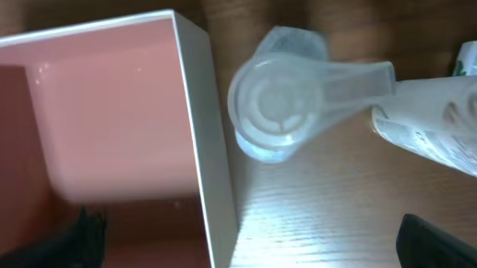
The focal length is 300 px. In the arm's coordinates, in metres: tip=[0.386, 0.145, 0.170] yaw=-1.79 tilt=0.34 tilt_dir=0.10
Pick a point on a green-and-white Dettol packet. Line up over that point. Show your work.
Green-and-white Dettol packet: at (466, 119)
Where the gripper would land: (272, 145)
Offset right in the picture ≈ 0.078 m
Offset up in the picture ≈ 0.037 m
Picture right, in the arm's axes = (cos(yaw), sin(yaw)) = (cos(-1.79), sin(-1.79)) = (-0.217, -0.976)
Picture up, in the arm's axes = (-sin(yaw), cos(yaw)) = (0.976, -0.217)
Move = offset right × picture right + offset up × picture up = 0.078 × (-0.217, -0.976) + 0.037 × (0.976, -0.217) = (0.019, -0.084) m
Target = tip + move = (0.386, 0.145) + (0.019, -0.084) = (0.405, 0.061) m
Length of the move = √(0.019² + (-0.084)²) = 0.086 m
Lined up before moving (within 0.02 m)? 0.086 ≥ 0.02, so no
